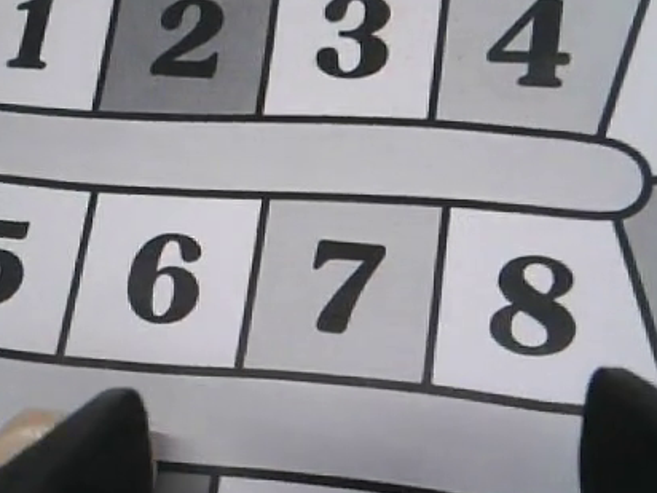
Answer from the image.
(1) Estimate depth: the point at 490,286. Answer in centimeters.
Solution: From where the picture was taken, the point at 490,286 is about 18.6 cm away.
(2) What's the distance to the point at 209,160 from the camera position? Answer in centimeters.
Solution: From where the picture was taken, the point at 209,160 is about 20.6 cm away.
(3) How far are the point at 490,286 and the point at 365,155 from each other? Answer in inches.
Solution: The distance from the point at 490,286 to the point at 365,155 is 1.8 in.
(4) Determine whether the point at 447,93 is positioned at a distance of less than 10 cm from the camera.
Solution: No.
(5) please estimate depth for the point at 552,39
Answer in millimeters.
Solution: In camera coordinates, the point at 552,39 has a depth of 198 mm.
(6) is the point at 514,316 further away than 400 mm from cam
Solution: No.
